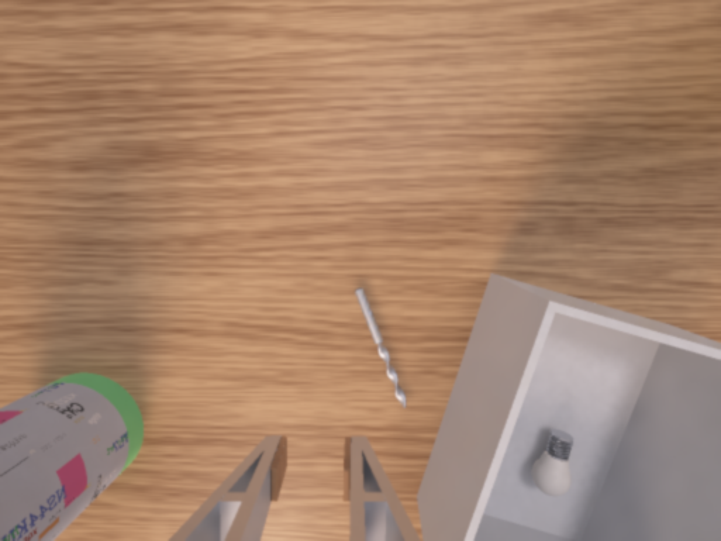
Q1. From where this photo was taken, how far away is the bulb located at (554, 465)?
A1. about 21.6 centimeters

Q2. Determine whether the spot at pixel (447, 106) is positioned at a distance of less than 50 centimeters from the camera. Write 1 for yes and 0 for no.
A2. 1

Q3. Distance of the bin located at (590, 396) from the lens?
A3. about 22.7 centimeters

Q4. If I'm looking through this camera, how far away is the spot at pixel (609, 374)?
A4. about 22.5 centimeters

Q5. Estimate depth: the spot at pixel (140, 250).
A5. about 22.9 centimeters

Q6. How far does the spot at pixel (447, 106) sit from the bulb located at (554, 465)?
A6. about 20.0 centimeters

